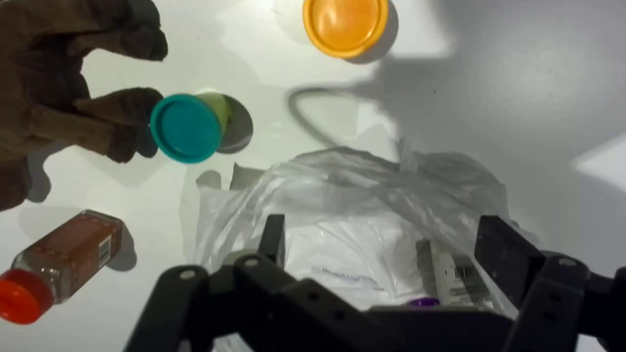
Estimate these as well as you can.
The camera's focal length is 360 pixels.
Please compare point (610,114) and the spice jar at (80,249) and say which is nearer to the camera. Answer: Point (610,114)
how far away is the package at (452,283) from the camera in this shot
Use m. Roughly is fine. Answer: Approx. 0.30 metres
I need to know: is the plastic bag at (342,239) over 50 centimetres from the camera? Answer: No
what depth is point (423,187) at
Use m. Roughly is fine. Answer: Approx. 0.29 metres
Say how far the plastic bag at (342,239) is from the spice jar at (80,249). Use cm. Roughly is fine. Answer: Approx. 23 centimetres
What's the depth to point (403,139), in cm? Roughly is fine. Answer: Approx. 29 centimetres
